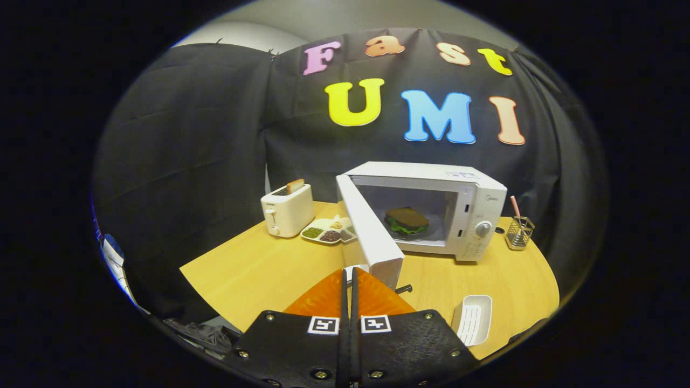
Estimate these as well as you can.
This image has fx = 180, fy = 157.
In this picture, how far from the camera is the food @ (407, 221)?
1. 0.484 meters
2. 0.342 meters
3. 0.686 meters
1. 0.484 meters
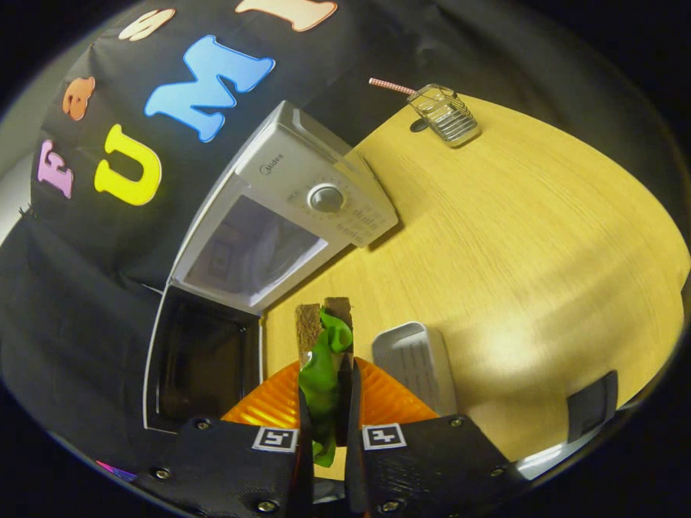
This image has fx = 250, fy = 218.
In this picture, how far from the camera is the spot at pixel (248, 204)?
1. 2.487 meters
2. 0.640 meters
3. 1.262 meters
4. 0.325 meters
4. 0.325 meters
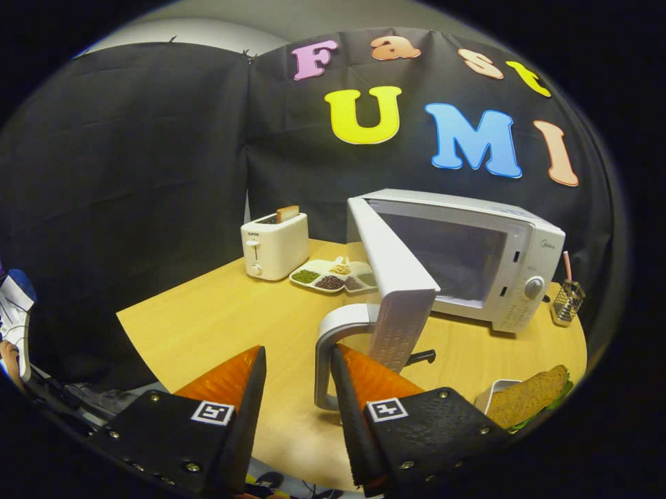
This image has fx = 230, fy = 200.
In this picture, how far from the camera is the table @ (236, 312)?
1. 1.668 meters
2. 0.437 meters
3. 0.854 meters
2. 0.437 meters
